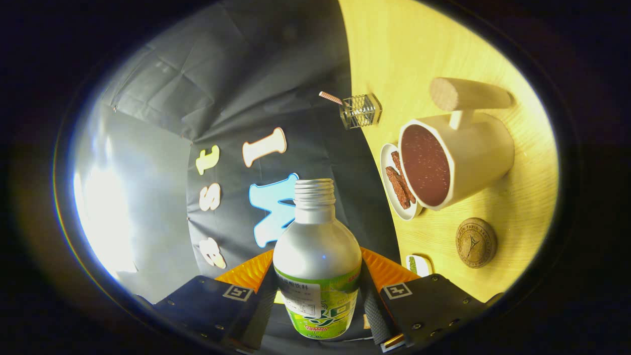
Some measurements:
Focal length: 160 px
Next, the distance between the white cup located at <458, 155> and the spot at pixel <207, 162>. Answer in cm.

130.5 cm

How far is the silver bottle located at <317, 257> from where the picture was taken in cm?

8.5 cm

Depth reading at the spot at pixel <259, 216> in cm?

74.6 cm

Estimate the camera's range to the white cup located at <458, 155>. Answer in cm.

5.8 cm

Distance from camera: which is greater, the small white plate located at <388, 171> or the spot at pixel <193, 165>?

the spot at pixel <193, 165>

